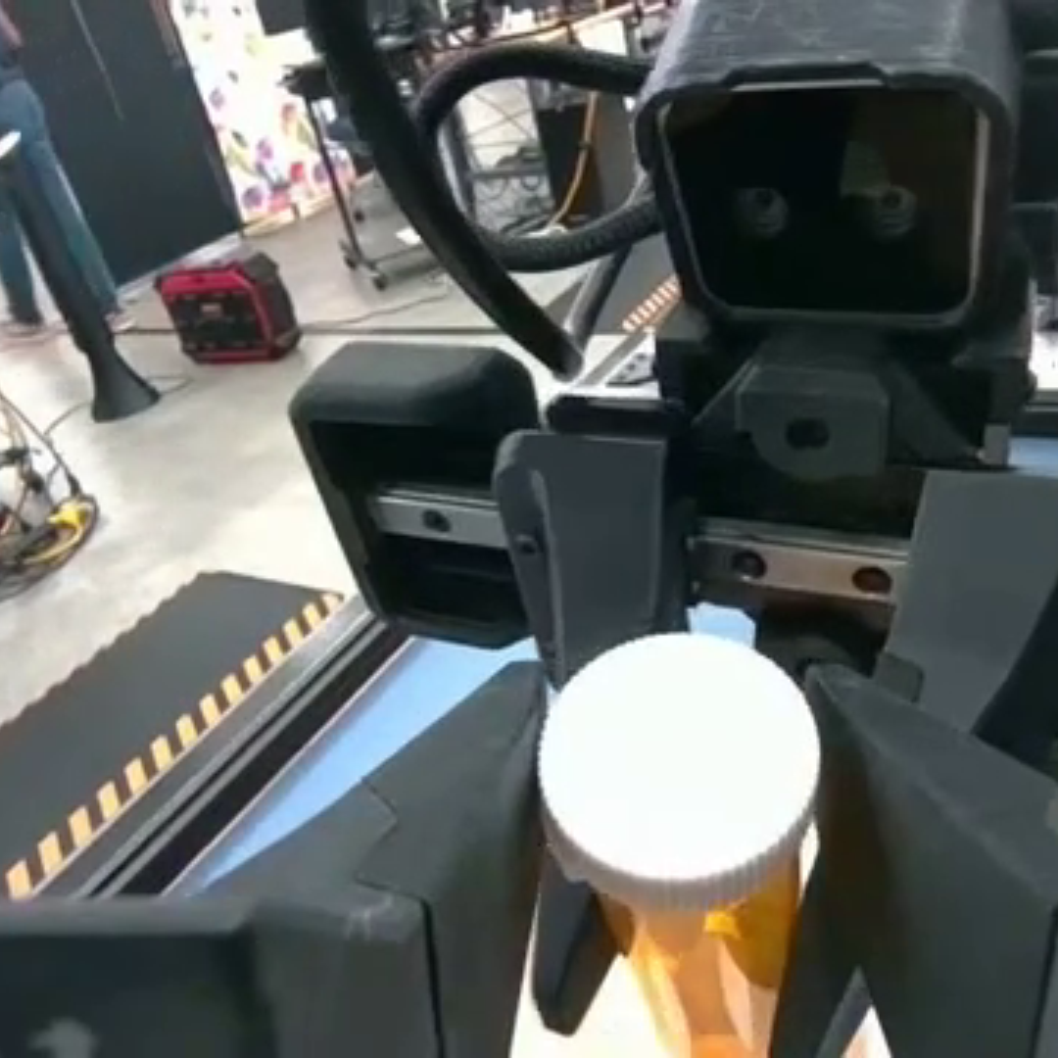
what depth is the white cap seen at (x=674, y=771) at Somewhere near 85 mm.
